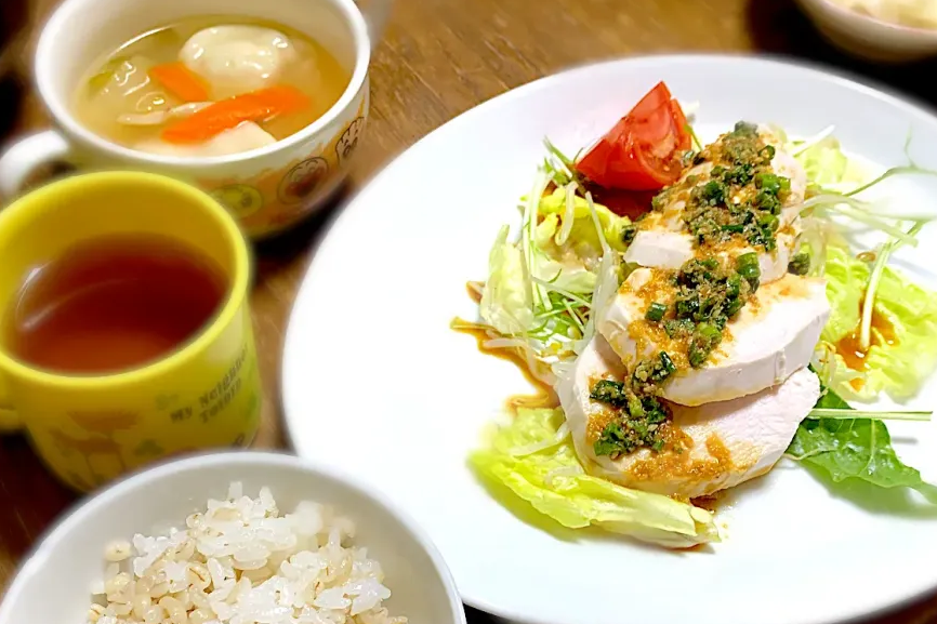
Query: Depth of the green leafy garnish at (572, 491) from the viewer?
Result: 0.425 meters
